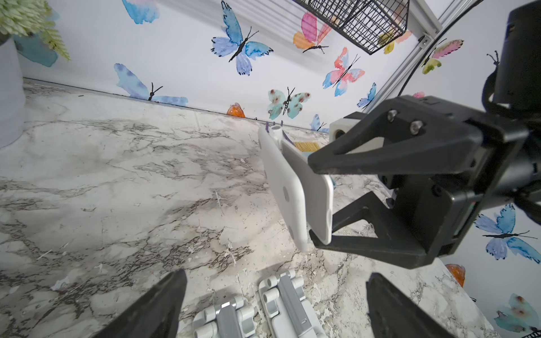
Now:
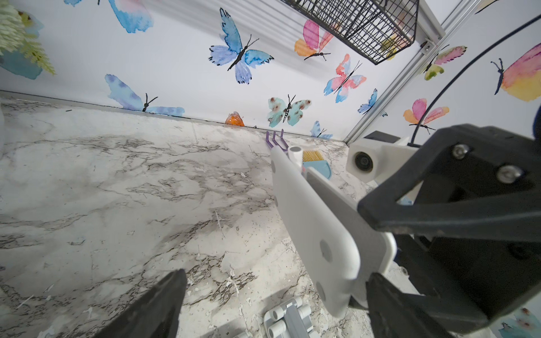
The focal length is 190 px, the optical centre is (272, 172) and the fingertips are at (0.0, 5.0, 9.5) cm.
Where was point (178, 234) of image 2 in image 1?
[180, 209]
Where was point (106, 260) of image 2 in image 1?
[114, 226]
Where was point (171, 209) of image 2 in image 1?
[174, 186]
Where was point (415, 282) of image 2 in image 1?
[377, 232]
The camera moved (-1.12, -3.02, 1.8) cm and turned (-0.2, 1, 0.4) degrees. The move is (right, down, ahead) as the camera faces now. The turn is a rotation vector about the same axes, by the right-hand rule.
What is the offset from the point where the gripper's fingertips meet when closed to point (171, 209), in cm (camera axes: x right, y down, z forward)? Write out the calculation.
Match in image 1: (174, 186)
Lens distortion: small, but non-square pixels can throw off triangulation
Estimated depth ~ 28.5 cm
Right of the camera ~ -15.2 cm
Down from the camera ~ 5.2 cm
Offset = (right, down, depth) - fingertips = (-15.2, 5.2, 28.5) - (0.0, 5.0, 9.5) = (-15.2, 0.2, 19.0) cm
Between the fingers? no
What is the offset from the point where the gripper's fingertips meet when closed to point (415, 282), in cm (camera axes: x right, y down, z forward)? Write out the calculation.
Match in image 1: (377, 232)
Lens distortion: small
Without the rotation = (377, 232) rotated by (0.2, -1, -0.4) degrees = (373, 230)
Parallax in y = 230 - 282 = -52 px
Pixels from centre = 230 - 172 = 58 px
Depth = (focal length * move down - pixels from centre * move ahead) / parallax = (190 * (-3.02) - 58 * 1.8) / (-52) = (-573.8 - 104.4) / (-52) = -678.2 / (-52) = 13.0 cm
Right of the camera ~ 9.8 cm
Down from the camera ~ 7.1 cm
Offset = (right, down, depth) - fingertips = (9.8, 7.1, 13.0) - (0.0, 5.0, 9.5) = (9.8, 2.1, 3.5) cm
Between the fingers? no
